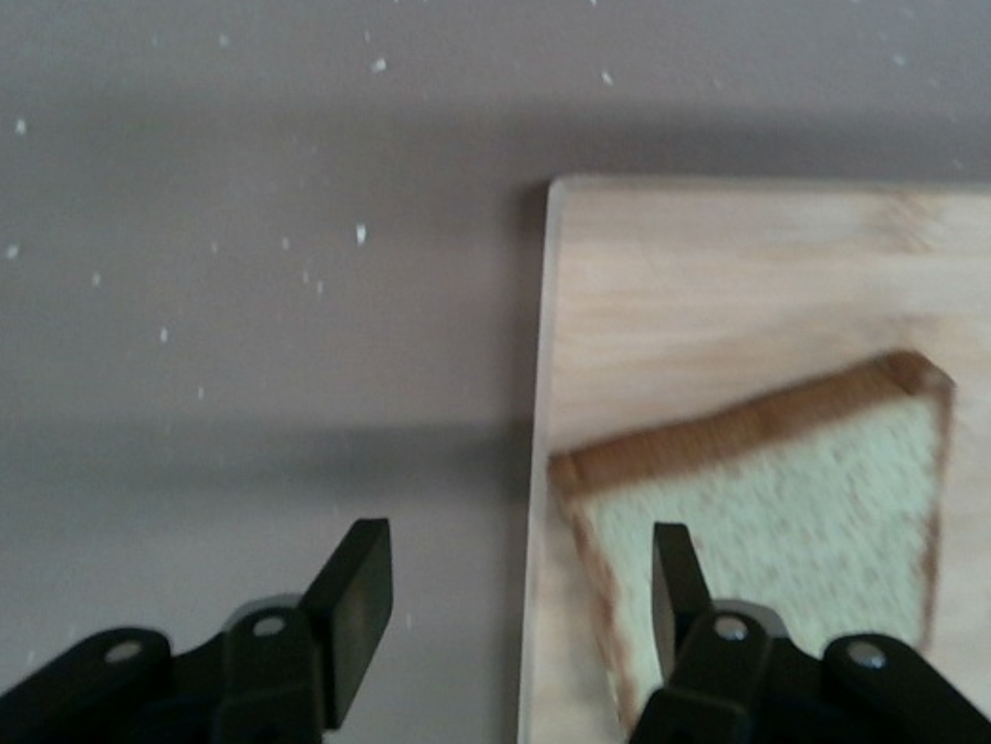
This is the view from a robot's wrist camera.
How far must I push the gripper forward so the fingertips line up with the wooden cutting board at 696,294?
1) 19 millimeters
2) 37 millimeters
=> 2
Am I to the right of the wooden cutting board at 696,294, meaning I should slide left?
1) Yes
2) No
=> 2
Is the bread slice at 802,489 right of the gripper or left of it?
1) right
2) left
=> 1
